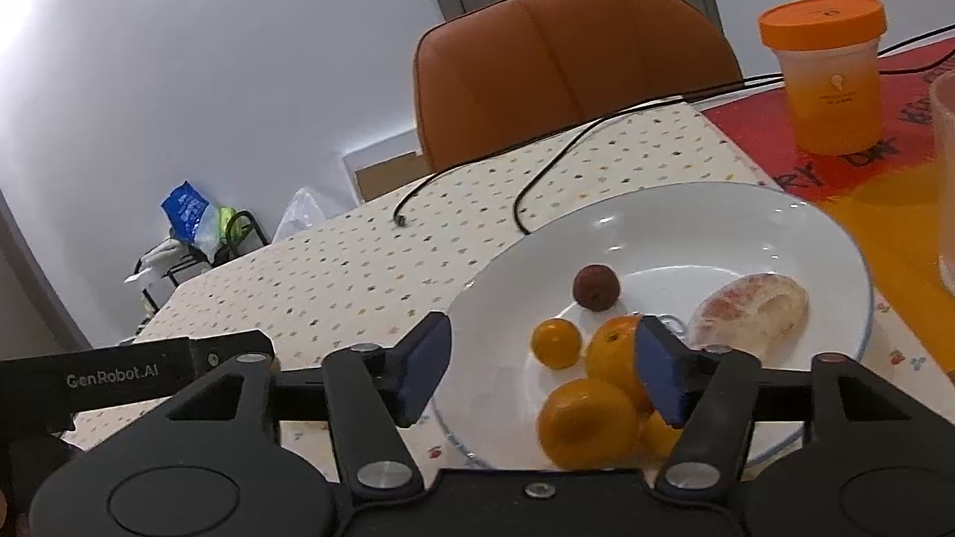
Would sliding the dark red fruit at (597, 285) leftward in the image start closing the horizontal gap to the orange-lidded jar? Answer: No
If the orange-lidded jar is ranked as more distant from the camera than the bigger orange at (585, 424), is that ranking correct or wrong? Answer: Correct
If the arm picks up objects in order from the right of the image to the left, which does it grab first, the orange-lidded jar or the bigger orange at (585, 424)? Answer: The orange-lidded jar
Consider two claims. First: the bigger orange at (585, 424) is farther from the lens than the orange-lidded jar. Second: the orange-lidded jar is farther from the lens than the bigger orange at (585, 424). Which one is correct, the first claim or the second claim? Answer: The second claim
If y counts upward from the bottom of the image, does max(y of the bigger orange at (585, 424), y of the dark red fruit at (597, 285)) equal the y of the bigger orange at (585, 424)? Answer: No
